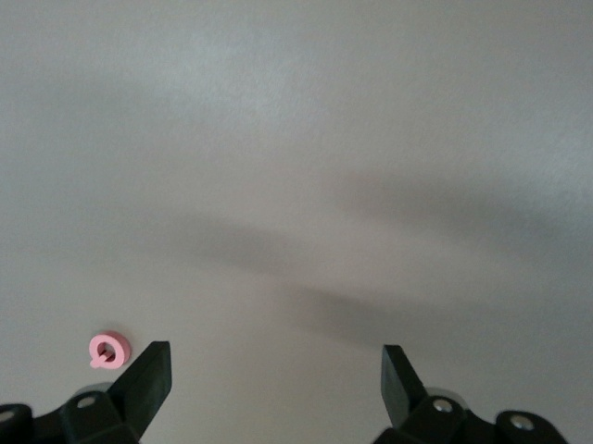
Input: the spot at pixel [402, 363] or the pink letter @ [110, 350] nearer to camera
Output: It's the spot at pixel [402, 363].
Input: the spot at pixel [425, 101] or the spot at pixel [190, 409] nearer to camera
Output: It's the spot at pixel [425, 101].
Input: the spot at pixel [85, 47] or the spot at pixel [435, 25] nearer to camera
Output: It's the spot at pixel [435, 25].
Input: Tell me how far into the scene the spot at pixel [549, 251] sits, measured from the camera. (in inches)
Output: Looks like 8.9 inches.
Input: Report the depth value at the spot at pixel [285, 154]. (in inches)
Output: Maybe 9.5 inches.
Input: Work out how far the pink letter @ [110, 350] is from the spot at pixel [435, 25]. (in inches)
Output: I'd say 13.5 inches.
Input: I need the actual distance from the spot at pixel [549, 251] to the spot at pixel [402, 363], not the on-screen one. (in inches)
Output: About 6.2 inches, straight-line.
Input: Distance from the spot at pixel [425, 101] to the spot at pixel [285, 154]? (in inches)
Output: Somewhere around 3.7 inches.
